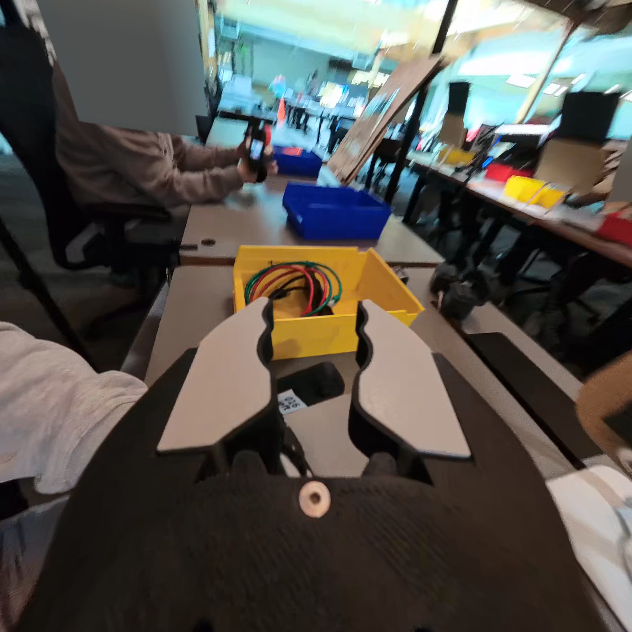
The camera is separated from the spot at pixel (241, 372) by 3.3 inches.
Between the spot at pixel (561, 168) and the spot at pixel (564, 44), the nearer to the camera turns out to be the spot at pixel (561, 168).
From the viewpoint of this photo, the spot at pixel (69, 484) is 9.5 inches away.
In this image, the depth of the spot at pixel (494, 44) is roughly 195.6 inches.
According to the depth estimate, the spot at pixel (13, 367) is 10.3 inches from the camera.
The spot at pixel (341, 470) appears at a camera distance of 12.8 inches.
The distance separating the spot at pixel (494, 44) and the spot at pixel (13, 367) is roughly 309.6 inches.
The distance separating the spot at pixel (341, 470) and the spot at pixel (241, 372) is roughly 11.8 inches.
